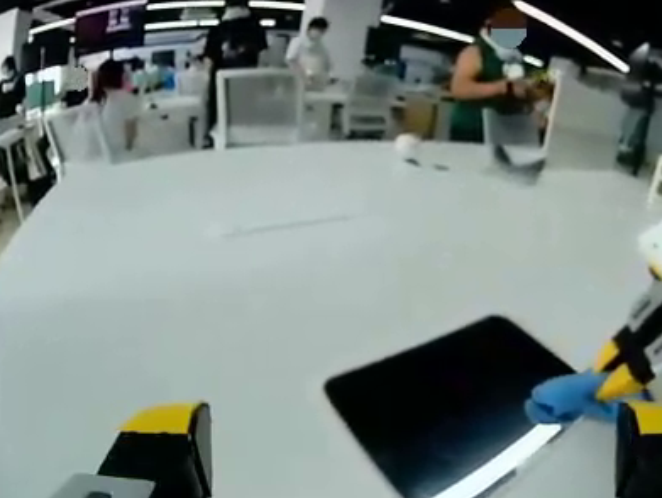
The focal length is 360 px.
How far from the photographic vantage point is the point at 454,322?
0.374 meters

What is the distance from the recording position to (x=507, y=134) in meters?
1.548

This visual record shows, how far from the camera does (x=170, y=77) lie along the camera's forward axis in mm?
4322

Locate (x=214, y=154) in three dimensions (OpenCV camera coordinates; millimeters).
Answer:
(-349, -267, 990)

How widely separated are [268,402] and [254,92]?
66.38 inches

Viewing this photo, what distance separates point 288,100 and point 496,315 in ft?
5.336

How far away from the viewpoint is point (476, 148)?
4.371 feet

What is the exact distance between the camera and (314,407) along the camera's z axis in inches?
10.82

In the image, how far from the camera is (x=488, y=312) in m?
0.389

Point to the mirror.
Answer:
(444, 402)

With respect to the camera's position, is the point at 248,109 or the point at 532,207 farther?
the point at 248,109

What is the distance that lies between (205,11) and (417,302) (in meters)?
5.648

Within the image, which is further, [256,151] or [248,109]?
[248,109]

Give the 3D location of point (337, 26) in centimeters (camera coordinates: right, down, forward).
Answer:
(-4.6, -321.5, 453.1)

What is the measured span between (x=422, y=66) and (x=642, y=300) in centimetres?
550.5

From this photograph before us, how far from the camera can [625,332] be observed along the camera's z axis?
23.2 centimetres

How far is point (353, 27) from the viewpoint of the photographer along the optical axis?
14.982ft

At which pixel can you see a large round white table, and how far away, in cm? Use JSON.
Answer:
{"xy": [266, 258], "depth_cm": 48.7}

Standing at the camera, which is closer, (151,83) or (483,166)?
(483,166)
